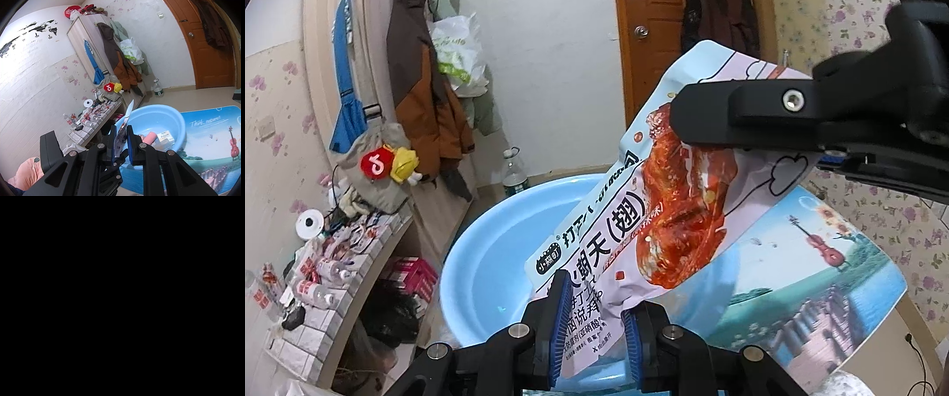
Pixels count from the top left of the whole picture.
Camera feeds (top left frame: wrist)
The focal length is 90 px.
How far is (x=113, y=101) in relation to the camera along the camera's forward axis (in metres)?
1.157

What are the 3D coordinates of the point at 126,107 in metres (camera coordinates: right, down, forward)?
(0.077, 0.052, 1.305)

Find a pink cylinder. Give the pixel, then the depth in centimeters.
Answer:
(148, 136), 31.3 centimeters

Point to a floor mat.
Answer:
(211, 136)

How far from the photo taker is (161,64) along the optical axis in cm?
133.4

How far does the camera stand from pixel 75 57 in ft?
3.794

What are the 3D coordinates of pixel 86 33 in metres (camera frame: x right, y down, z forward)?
(-0.433, -0.870, 0.851)

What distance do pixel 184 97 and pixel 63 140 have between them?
1.887 meters

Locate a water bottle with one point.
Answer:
[158, 89]

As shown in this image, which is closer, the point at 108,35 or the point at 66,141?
the point at 108,35

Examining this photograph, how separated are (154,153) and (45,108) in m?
1.246

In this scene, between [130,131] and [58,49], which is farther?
[58,49]

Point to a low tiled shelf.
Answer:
(89,128)

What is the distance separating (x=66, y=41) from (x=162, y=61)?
1.583 metres

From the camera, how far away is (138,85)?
1.561m

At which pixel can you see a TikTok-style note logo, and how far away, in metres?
[108,88], 1.045 metres

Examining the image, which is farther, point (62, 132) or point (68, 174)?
point (62, 132)

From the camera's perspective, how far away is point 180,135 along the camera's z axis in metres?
0.188

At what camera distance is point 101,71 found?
1026 millimetres

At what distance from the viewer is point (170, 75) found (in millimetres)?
1365

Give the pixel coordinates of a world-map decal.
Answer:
(37, 29)

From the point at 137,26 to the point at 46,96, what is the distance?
5.541ft

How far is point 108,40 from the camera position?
92.7 cm
